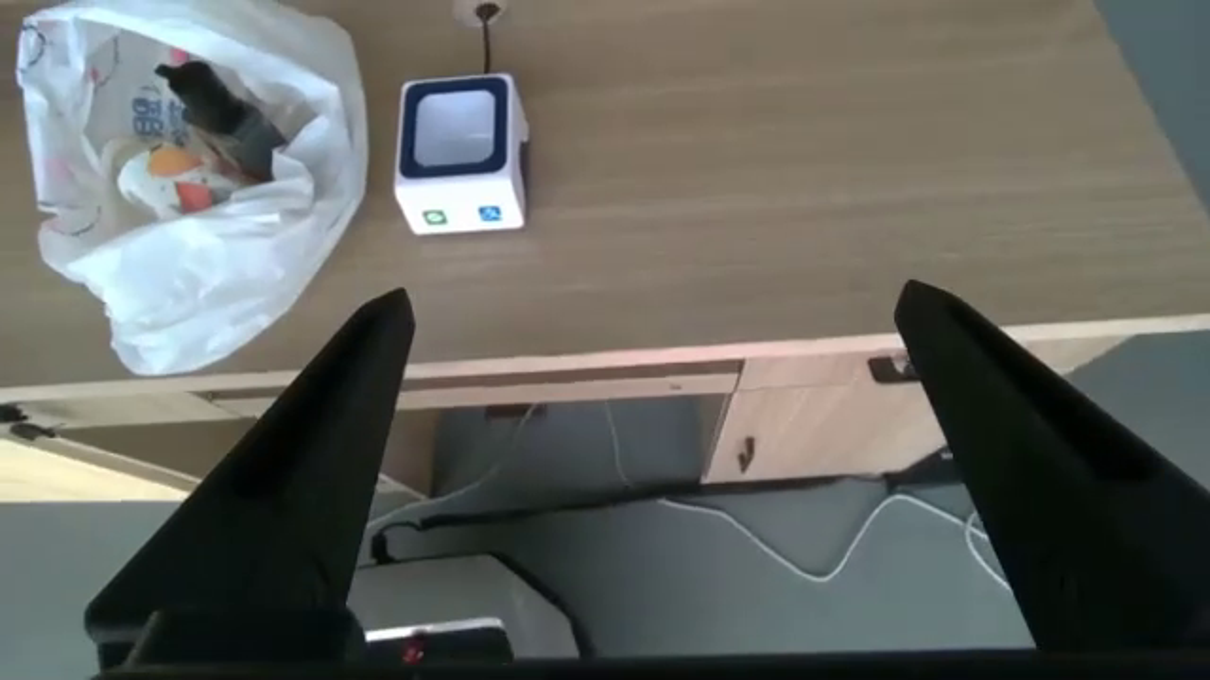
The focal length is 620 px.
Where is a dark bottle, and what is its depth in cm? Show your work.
Location: (246, 138)
Edge pixels: (204, 133), (236, 99)
Size in the image = sqrt((236 - 204)^2 + (133 - 99)^2) = 47 px
Real size: about 3.5 cm
Depth = focal length * real size / size in the image = 620 * 3.5 / 47 = 46.2 cm
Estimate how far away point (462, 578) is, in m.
0.903
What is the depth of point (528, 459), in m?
1.159
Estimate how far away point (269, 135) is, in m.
0.470
